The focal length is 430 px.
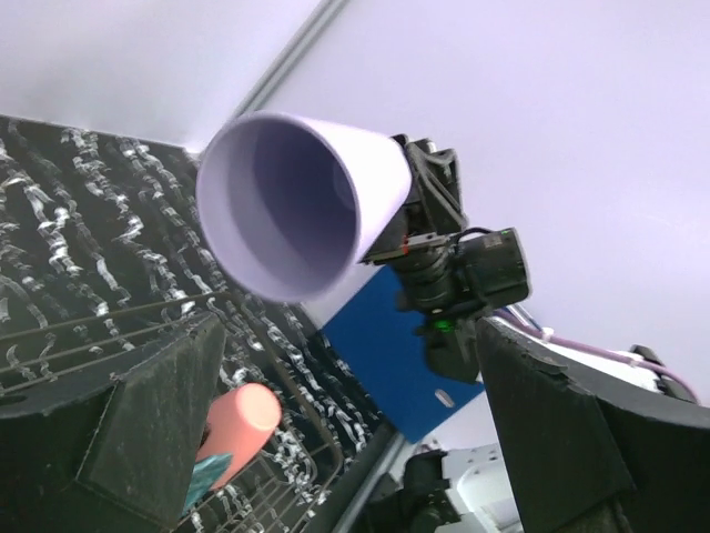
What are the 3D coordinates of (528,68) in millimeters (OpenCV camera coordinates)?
(300, -353, 749)

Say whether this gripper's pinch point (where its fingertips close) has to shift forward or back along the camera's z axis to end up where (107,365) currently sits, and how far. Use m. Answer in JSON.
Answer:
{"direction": "back", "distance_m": 0.053}

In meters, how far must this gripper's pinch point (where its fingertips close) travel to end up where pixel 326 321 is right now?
0.721

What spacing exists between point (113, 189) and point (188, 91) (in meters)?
0.254

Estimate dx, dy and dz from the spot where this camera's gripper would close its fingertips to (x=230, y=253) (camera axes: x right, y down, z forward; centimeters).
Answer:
(-5.9, -2.7, 5.8)

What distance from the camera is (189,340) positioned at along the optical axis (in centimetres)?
11.8

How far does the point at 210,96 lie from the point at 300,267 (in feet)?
2.525

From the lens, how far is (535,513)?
0.102 meters

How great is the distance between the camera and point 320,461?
626 mm

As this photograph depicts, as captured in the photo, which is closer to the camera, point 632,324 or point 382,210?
point 382,210

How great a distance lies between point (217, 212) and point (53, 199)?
50.8 cm

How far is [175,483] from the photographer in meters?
0.111

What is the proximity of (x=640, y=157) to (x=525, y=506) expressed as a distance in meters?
0.775

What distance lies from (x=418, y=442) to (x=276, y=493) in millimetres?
380

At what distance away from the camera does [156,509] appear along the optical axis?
10.0cm

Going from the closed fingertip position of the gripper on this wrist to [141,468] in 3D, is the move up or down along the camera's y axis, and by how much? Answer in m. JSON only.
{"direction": "down", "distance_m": 0.023}

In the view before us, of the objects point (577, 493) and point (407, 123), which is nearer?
point (577, 493)

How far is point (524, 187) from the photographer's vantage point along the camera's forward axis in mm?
777

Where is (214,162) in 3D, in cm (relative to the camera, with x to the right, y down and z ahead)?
(-6.5, -4.9, 19.7)

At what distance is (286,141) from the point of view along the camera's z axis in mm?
229

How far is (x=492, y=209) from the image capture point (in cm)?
80.2

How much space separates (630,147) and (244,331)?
70.1cm

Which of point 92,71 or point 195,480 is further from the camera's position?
point 92,71

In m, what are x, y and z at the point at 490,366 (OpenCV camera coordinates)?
(0.042, 0.030, 0.135)

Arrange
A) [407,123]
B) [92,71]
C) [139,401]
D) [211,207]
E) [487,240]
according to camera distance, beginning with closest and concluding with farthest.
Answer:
[139,401] → [211,207] → [487,240] → [92,71] → [407,123]

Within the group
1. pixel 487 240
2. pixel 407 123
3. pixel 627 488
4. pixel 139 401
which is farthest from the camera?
pixel 407 123

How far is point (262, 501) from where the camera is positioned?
1.690 ft
